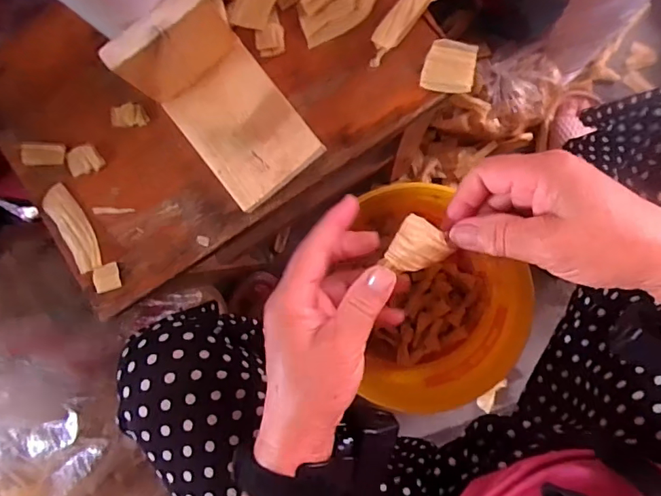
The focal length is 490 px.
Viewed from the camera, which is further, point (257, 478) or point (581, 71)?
point (581, 71)

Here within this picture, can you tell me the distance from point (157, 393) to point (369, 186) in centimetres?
51.9

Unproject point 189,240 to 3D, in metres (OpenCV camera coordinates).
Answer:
(-0.110, -0.006, 0.385)

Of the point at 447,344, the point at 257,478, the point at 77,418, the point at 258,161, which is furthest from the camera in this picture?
the point at 447,344

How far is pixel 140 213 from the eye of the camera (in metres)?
0.394

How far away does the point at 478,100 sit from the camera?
689mm

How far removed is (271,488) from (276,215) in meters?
0.397

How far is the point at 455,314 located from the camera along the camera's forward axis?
72.0cm

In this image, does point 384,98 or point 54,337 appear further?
point 54,337

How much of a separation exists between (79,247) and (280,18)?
0.242 m

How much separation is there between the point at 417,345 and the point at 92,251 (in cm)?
46.6

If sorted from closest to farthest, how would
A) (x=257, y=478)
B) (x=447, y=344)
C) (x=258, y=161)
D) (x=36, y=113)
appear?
(x=257, y=478) < (x=258, y=161) < (x=36, y=113) < (x=447, y=344)

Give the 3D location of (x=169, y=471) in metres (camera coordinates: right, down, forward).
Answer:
(-0.117, 0.163, 0.358)

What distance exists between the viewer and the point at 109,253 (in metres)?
0.398

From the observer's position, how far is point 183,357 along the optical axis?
0.370 m

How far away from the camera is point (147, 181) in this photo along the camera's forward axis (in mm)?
398

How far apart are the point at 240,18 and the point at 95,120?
0.148 metres

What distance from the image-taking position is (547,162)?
0.855 feet

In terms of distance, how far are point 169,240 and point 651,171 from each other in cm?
36.5

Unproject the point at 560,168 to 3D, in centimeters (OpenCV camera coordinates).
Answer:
(12.0, -4.1, 25.6)

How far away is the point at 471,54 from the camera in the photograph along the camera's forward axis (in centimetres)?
35.9

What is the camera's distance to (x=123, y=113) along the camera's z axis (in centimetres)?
39.4
